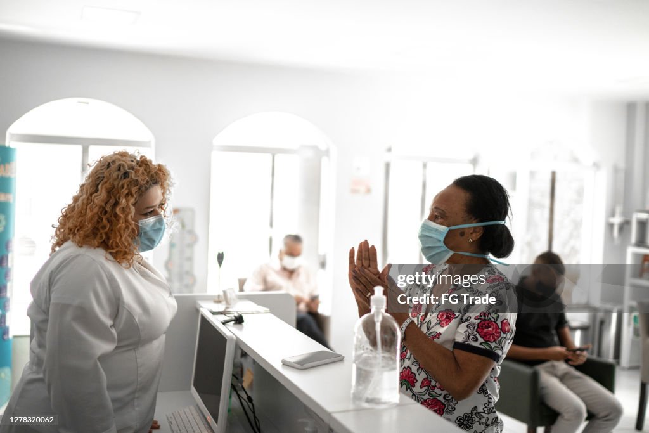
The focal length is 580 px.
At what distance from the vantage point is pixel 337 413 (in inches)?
47.3

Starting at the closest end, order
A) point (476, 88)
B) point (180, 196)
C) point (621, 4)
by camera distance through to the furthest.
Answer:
point (621, 4) → point (180, 196) → point (476, 88)

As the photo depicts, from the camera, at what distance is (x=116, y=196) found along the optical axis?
171 cm

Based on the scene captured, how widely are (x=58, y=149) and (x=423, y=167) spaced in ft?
11.2

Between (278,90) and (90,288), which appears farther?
(278,90)

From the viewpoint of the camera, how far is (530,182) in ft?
20.1

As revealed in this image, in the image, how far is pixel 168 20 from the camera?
12.0 feet

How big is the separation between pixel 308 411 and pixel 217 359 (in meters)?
0.38

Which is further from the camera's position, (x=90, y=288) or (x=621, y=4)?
(x=621, y=4)

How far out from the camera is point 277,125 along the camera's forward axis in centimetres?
611

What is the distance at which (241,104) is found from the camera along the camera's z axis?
4891 mm

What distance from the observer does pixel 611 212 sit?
20.5 ft

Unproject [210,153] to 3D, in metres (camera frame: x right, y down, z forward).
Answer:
(-0.95, -0.53, 4.83)

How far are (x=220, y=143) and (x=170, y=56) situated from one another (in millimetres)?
1167

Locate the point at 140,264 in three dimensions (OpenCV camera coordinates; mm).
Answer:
(-577, 151, 1816)

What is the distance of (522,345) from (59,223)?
2635mm

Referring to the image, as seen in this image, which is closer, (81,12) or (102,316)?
(102,316)

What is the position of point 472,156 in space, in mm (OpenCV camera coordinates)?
(1514, -616, 5930)

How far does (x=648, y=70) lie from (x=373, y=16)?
261 centimetres

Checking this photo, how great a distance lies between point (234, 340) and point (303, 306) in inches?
129

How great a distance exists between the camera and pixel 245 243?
594 cm

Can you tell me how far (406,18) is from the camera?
3.49m

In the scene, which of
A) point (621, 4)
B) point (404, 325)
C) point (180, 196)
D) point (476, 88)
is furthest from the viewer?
point (476, 88)
